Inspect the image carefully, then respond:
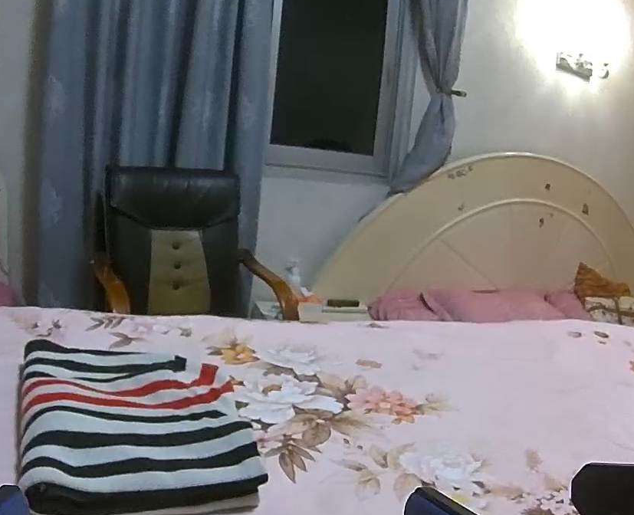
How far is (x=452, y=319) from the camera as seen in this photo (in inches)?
84.62

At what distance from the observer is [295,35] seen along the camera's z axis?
209.9 cm

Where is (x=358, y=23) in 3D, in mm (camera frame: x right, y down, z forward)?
(192, -942, 2173)

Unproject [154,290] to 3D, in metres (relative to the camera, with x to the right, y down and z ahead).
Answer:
(-0.504, 0.097, 1.740)

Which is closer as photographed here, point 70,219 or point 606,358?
point 606,358

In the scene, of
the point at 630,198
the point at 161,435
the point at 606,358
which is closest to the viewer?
the point at 161,435

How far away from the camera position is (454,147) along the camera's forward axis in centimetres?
229.1

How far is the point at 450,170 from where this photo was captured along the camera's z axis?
2.288 metres

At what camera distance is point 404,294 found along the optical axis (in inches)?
91.37

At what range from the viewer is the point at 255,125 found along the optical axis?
1953mm

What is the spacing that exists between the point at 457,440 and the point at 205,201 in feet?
4.436

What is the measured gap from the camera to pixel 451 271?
238.9 centimetres

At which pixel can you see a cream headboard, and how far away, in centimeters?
[501, 238], 243.1 centimeters

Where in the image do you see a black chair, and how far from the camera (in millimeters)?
(173,238), 1776 millimeters

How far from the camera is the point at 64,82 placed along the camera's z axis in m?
1.703

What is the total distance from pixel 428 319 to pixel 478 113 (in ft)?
2.908

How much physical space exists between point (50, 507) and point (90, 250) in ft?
5.132

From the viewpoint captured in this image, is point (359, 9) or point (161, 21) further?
point (359, 9)

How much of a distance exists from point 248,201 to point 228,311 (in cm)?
38.7

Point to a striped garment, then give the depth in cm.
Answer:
[134, 432], 48.9 cm
